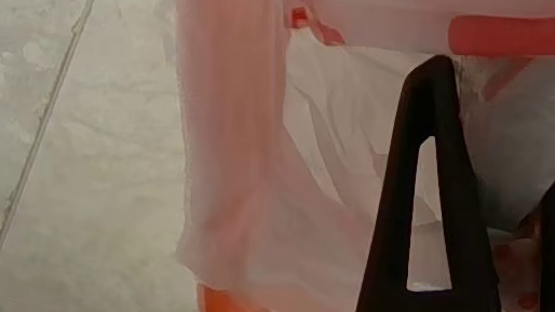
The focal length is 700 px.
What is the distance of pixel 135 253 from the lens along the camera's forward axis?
488 millimetres

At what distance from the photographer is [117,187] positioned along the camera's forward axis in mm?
461

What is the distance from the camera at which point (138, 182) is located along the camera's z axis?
457mm

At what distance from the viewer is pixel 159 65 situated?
409mm

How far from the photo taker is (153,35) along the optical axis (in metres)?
0.399

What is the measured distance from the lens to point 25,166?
0.460 metres

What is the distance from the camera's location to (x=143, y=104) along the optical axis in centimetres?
42.5

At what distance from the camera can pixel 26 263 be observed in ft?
1.645

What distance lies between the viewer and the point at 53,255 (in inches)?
19.49
